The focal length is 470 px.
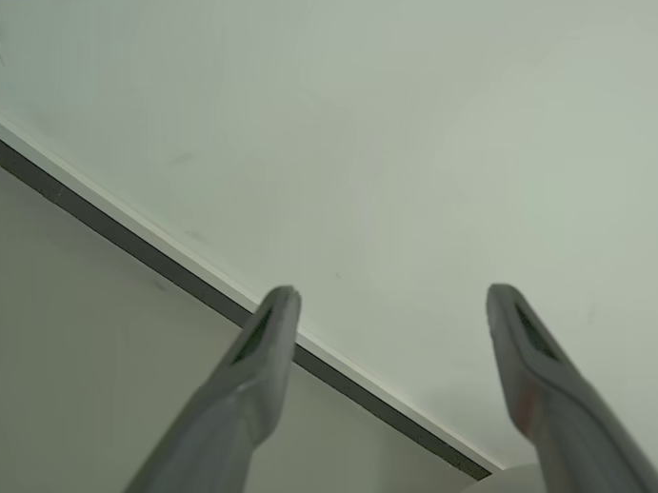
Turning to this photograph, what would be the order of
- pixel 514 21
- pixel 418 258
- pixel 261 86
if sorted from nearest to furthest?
1. pixel 514 21
2. pixel 261 86
3. pixel 418 258

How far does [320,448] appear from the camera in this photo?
2.445 feet

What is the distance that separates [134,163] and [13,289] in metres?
0.22

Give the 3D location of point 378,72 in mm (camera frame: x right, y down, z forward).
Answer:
(62, -213, 568)

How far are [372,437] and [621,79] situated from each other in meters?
0.69

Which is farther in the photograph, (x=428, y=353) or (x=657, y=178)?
(x=428, y=353)

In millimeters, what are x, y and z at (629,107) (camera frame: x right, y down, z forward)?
(377, -176, 541)

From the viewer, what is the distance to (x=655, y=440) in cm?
82.1

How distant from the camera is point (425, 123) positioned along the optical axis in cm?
59.0

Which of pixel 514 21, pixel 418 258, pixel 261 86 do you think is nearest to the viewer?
pixel 514 21

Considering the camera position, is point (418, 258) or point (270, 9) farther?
point (418, 258)

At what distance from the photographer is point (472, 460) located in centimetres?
90.7

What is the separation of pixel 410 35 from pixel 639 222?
412 mm

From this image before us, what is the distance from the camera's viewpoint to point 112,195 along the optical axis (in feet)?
2.31

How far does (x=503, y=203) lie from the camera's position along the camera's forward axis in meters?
0.63

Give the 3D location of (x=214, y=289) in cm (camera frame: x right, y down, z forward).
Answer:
(-18.0, 7.0, 76.6)

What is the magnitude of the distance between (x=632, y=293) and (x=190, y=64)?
2.342 ft

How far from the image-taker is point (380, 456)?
0.82 m

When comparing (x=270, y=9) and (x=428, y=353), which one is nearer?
(x=270, y=9)

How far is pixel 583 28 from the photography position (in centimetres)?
50.8

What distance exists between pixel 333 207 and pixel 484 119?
0.777 ft

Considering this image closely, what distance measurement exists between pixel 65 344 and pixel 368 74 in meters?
0.50

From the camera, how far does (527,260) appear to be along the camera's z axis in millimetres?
668
